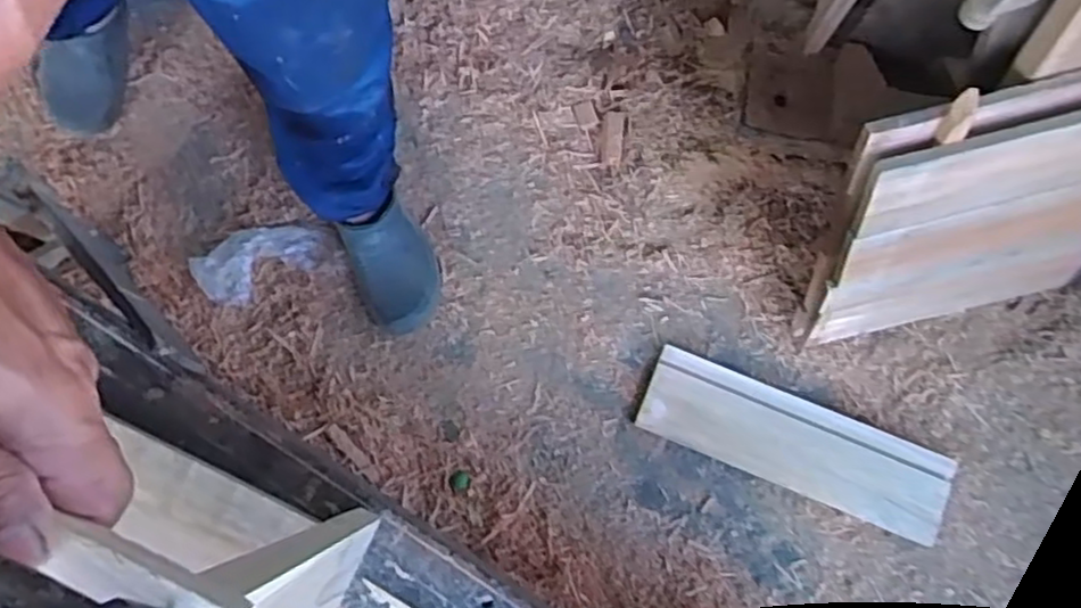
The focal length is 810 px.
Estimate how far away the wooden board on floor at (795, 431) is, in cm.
105.3
